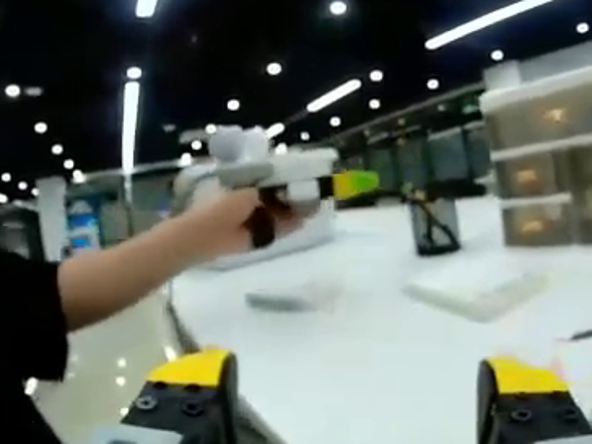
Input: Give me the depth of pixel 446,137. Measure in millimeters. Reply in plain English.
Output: In camera coordinates, pixel 446,137 has a depth of 5037 millimeters.
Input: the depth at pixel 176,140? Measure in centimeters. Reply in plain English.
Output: Seen from the camera, pixel 176,140 lies at a depth of 591.4 centimeters.
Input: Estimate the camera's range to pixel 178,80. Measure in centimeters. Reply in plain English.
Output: Seen from the camera, pixel 178,80 lies at a depth of 425.8 centimeters.
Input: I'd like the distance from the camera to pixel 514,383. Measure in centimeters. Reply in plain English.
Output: Relative to the camera, pixel 514,383 sits at a depth of 7.7 centimeters.
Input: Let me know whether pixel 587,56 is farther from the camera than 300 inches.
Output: no
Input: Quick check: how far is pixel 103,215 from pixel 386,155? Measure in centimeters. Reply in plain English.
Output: The distance from pixel 103,215 to pixel 386,155 is 536.1 centimeters.
